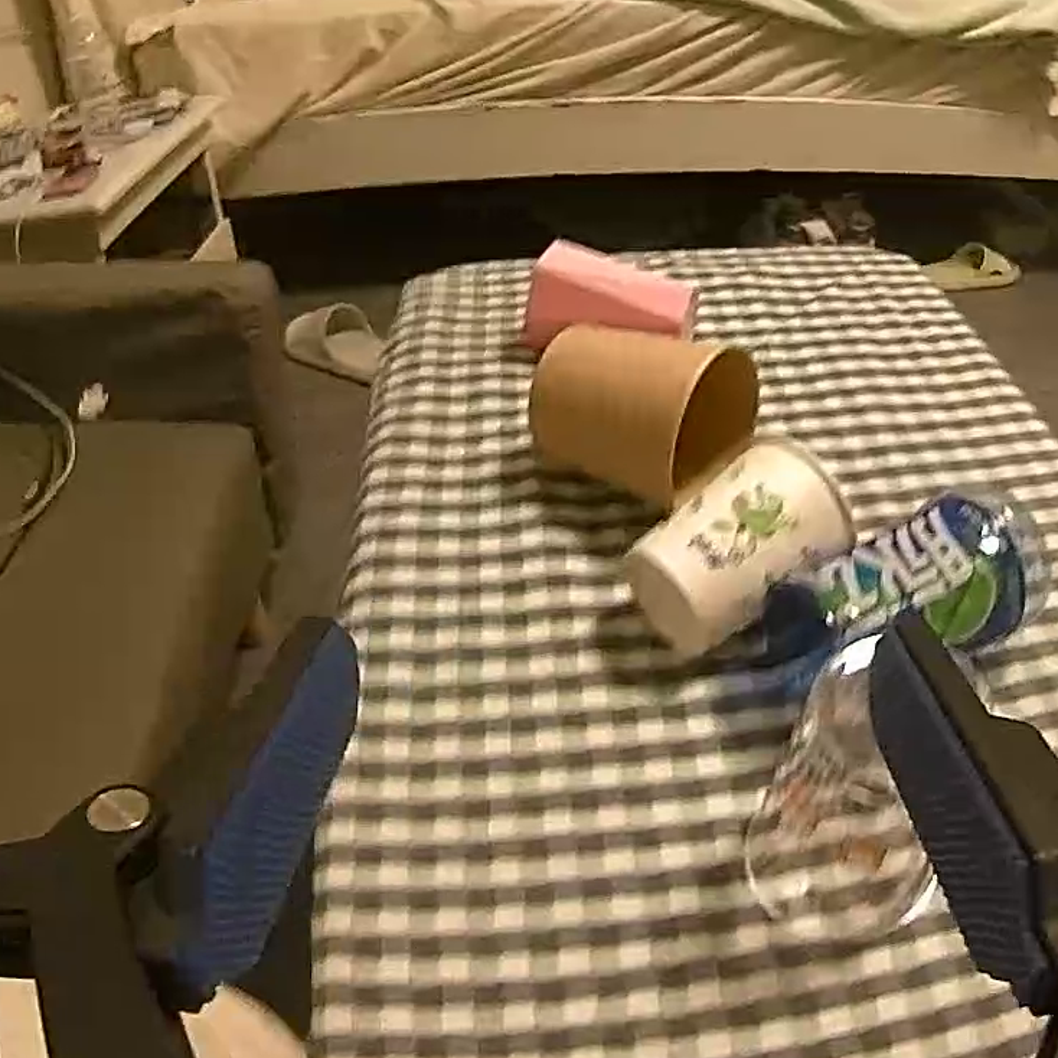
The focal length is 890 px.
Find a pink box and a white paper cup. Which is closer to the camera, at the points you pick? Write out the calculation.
Pink box: pixel (575, 284), depth ≈ 52.5 cm
White paper cup: pixel (768, 512), depth ≈ 35.5 cm
Depths: 35.5 < 52.5
Answer: white paper cup
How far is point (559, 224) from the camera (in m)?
1.844
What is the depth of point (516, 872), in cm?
28.4
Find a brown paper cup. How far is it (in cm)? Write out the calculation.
Position in the image: (647, 414)
Opposite edges: (628, 492), (654, 334)
Apparent span = √((654 - 628)² + (492 - 334)²) = 160 px
True span ≈ 7.5 cm
Distance = focal length · true span / apparent span = 890 · 7.5 / 160 = 41.7 cm
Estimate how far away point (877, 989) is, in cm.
24.0
